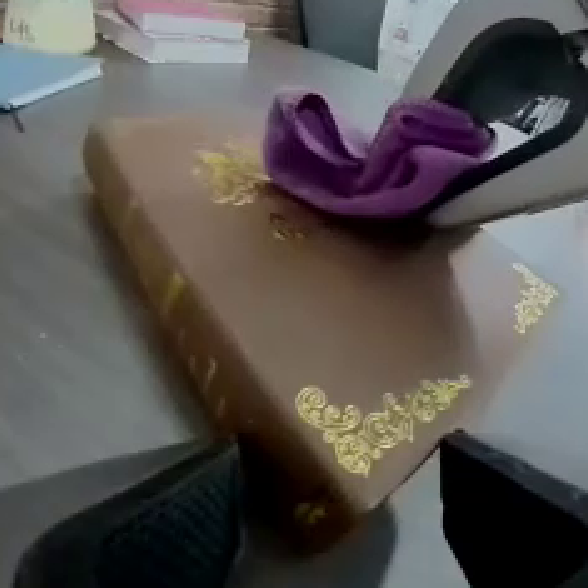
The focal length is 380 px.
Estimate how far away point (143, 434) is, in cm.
11.3
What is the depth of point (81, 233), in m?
0.18
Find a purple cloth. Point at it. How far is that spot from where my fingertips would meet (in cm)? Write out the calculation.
Where the fingertips would meet: pixel (361, 429), depth ≈ 11.0 cm
Purple cloth: pixel (391, 176), depth ≈ 14.6 cm
Forward = object depth − fingertip depth = 14.6 − 11.0 = 3.6 cm
Right of the fingertips ≈ 1.4 cm
Down from the fingertips ≈ -8.4 cm
Total distance = √(forward² + right² + down²) = √(3.6² + 1.4² + (-8.4)²) = 9.2 cm
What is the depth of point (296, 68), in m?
0.61
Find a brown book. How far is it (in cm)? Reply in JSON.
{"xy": [331, 344], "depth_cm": 11.6}
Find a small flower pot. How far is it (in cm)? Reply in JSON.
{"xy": [58, 23], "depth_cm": 36.4}
